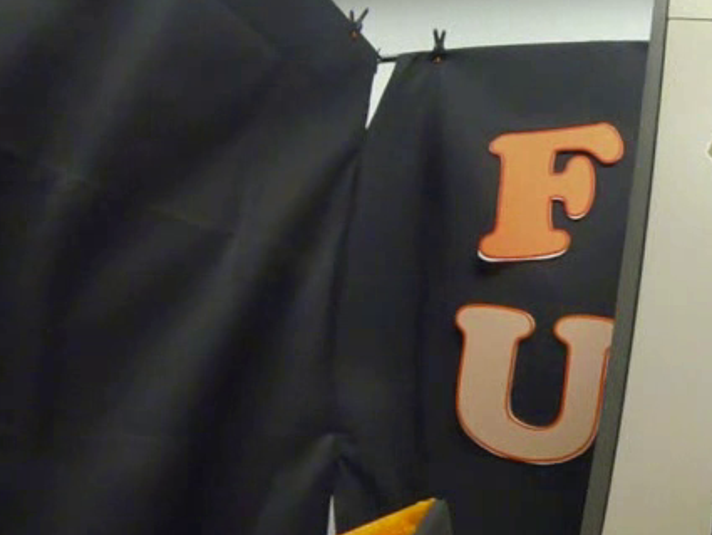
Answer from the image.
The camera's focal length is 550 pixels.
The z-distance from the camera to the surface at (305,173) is 1.055 meters.
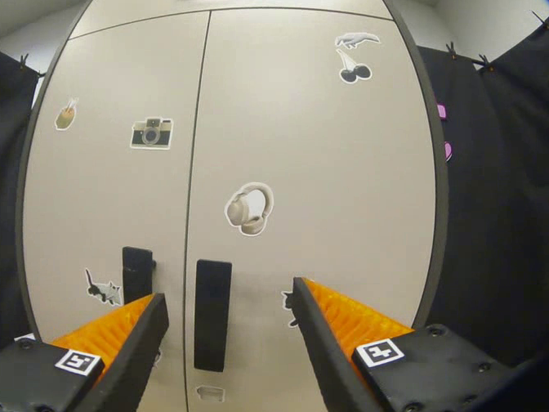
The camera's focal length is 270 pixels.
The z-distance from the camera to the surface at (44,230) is 0.229 meters.
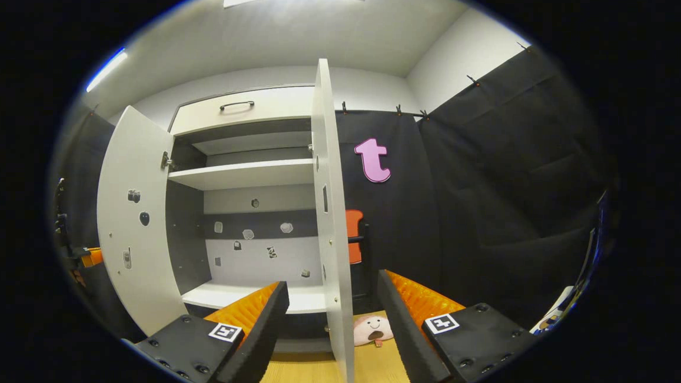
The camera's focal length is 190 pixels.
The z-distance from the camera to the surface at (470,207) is 0.811 meters.
